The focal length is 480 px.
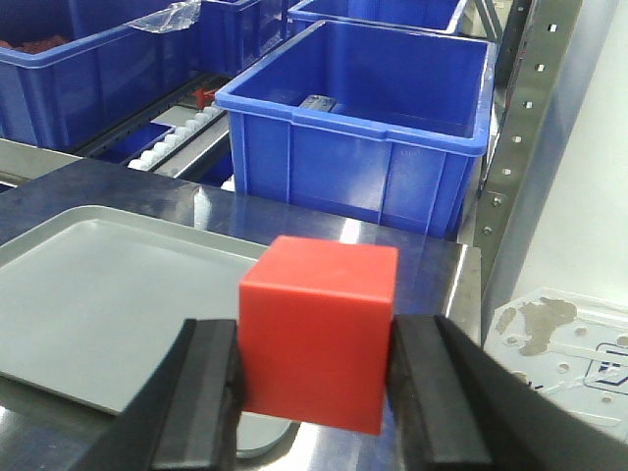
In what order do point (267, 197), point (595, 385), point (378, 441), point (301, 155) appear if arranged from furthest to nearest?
1. point (595, 385)
2. point (267, 197)
3. point (301, 155)
4. point (378, 441)

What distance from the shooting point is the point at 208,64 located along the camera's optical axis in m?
1.127

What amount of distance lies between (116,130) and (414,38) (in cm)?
57.6

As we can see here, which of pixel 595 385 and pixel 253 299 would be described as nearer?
pixel 253 299

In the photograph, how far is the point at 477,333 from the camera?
47.1 cm

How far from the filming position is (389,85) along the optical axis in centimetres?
96.7

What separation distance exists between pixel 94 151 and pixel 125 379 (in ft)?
1.841

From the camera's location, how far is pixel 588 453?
0.065 meters

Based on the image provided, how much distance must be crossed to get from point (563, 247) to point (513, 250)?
0.249 ft

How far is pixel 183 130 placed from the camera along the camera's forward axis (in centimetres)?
91.2

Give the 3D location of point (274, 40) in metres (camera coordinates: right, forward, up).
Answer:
(-0.100, 1.275, 0.463)

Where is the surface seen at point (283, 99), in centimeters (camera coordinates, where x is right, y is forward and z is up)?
(-5.0, 81.6, 19.9)

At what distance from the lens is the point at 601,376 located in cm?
85.9

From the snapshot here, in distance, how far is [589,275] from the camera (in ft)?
2.593

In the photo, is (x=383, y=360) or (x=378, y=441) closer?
(x=383, y=360)

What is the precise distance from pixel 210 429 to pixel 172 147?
2.723 feet

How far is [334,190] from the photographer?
2.138ft

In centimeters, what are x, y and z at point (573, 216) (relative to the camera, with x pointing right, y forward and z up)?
(40.4, 76.1, 0.3)

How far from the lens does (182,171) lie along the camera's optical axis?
74.8 cm

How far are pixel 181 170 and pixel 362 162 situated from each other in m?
0.298

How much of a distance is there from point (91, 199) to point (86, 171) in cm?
9.2

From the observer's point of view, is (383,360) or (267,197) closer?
(383,360)

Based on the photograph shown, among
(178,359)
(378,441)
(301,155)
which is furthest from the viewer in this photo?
(301,155)
